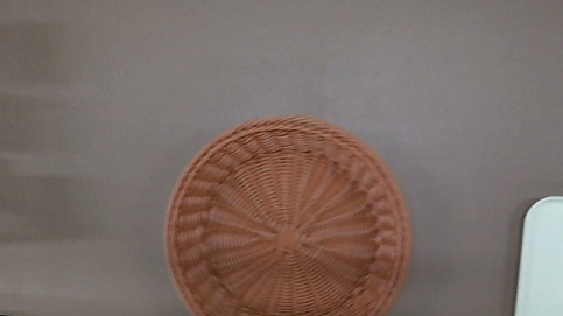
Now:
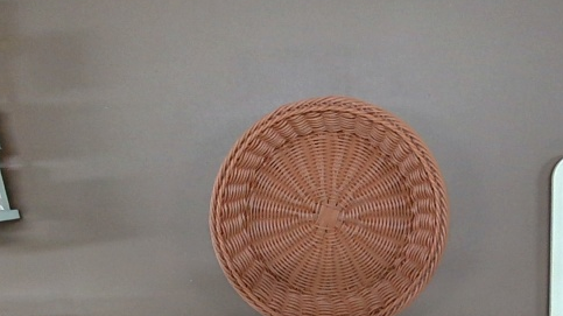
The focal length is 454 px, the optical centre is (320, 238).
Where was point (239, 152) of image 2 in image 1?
[200, 164]
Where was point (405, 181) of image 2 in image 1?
[370, 209]
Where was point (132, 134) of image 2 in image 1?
[97, 134]
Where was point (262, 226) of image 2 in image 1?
[220, 241]
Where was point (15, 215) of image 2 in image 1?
out of view
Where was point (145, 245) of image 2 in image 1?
[101, 248]
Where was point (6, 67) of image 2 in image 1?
out of view
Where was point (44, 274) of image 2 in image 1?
out of view
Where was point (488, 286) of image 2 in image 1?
out of view
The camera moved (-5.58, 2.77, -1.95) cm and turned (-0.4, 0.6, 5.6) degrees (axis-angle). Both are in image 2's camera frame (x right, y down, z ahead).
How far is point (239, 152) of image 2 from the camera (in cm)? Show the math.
Same point in image 1: (200, 164)
Lens distortion: small
With the camera's turn undone = (200, 164) rotated by (0.4, -0.6, -5.6) degrees = (188, 173)
Disparity in x = 188 - 239 = -51 px
Pixels from centre = 188 - 320 = -132 px
Depth = (focal length * move right - pixels from centre * move ahead) / disparity = (454 * (-5.58) - (-132) * (-1.95)) / (-51) = (-2533.32 - 257.4) / (-51) = -2790.72 / (-51) = 54.7 cm
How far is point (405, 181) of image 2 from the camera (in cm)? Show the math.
Same point in image 1: (370, 209)
Lens distortion: small
With the camera's turn undone = (370, 209) rotated by (0.4, -0.6, -5.6) degrees = (362, 201)
Disparity in x = 362 - 405 = -43 px
Pixels from centre = 362 - 320 = 42 px
Depth = (focal length * move right - pixels from centre * move ahead) / disparity = (454 * (-5.58) - 42 * (-1.95)) / (-43) = (-2533.32 - (-81.9)) / (-43) = -2451.42 / (-43) = 57.0 cm
